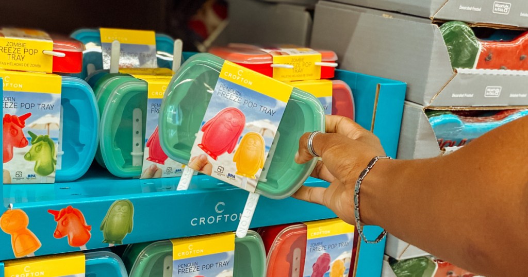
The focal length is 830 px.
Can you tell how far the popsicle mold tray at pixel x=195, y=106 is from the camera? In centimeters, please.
93.4cm
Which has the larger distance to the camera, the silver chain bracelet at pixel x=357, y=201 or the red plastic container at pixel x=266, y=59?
the red plastic container
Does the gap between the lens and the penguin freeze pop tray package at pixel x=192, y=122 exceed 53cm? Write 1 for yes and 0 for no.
1
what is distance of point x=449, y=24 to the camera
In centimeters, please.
104.4cm
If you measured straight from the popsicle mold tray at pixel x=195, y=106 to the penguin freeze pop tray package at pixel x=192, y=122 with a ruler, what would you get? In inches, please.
0.7in
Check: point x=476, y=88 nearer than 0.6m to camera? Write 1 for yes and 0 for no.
0
